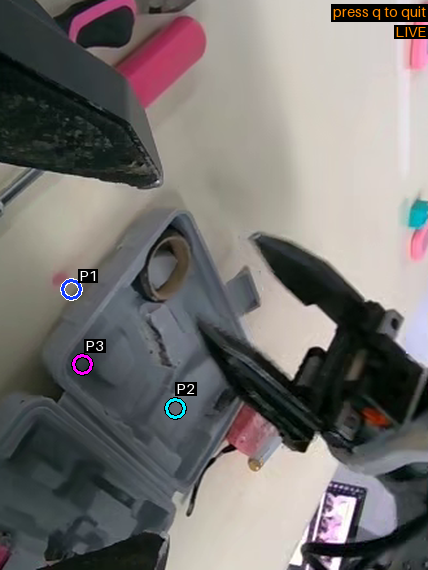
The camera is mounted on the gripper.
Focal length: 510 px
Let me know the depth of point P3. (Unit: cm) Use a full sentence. Point P3 has a depth from the camera of 26.0 cm.
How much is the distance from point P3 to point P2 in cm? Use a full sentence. Point P3 and point P2 are 10.3 cm apart.
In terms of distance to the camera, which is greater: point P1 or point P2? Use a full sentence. Of point P1 and point P2, the one sitting further away is point P2.
